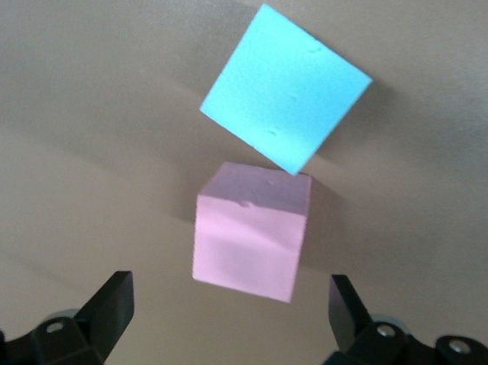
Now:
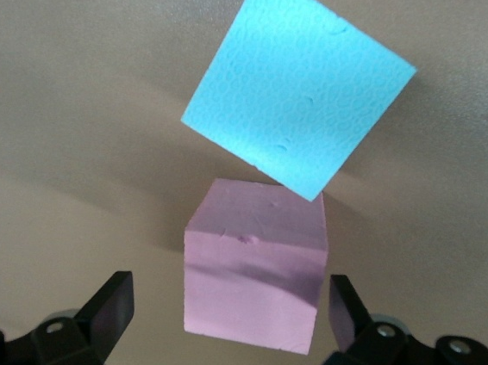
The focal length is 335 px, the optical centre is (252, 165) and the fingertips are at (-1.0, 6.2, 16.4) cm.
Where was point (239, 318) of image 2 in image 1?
[236, 269]
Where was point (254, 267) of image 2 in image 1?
[249, 227]
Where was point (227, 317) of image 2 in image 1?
[226, 267]
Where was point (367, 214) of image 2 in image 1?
[348, 198]
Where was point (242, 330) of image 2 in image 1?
[238, 280]
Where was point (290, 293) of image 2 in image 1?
[276, 250]
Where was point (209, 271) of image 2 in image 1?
[214, 229]
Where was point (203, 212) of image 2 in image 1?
[212, 183]
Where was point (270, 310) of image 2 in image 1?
[260, 263]
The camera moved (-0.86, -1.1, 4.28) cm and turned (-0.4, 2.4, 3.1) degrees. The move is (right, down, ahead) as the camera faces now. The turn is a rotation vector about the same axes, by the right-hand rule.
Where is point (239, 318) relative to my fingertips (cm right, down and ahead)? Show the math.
Match in image 1: (236, 269)
Lens distortion: small
Corrected for the turn = (236, 269) rotated by (0.4, -2.4, -3.1) degrees = (228, 268)
Disparity in y = 268 − 318 = -50 px
Pixels from centre = 268 − 165 = 103 px
Depth = (focal length × move down − pixels from centre × move ahead) / disparity = (335 × (-1.1) − 103 × 4.28) / (-50) = (-368.5 − 440.84) / (-50) = -809.34 / (-50) = 16.2 cm
Right of the camera = (x − centre x) × depth / focal length = (239 − 252) × 16.2 / 335 = -0.6 cm
Down from the camera = (y − centre y) × depth / focal length = (318 − 165) × 16.2 / 335 = 7.4 cm
From the fingertips = (right, down, depth) − fingertips = (-0.6, 7.4, 16.2) − (-1.0, 6.2, 16.4) = (0.4, 1.2, -0.2) cm
Between the fingers? maybe
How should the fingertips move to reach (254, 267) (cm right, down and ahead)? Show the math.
Match in image 1: (249, 227)
Lens distortion: small
Corrected for the turn = (249, 227) rotated by (0.4, -2.4, -3.1) degrees = (238, 225)
Disparity in y = 225 − 267 = -42 px
Pixels from centre = 225 − 165 = 60 px
Depth = (focal length × move down − pixels from centre × move ahead) / disparity = (335 × (-1.1) − 60 × 4.28) / (-42) = (-368.5 − 256.8) / (-42) = -625.3 / (-42) = 14.9 cm
Right of the camera = (x − centre x) × depth / focal length = (254 − 252) × 14.9 / 335 = 0.1 cm
Down from the camera = (y − centre y) × depth / focal length = (267 − 165) × 14.9 / 335 = 4.5 cm
From the fingertips = (right, down, depth) − fingertips = (0.1, 4.5, 14.9) − (-1.0, 6.2, 16.4) = (1.1, -1.7, -1.5) cm
Between the fingers? maybe
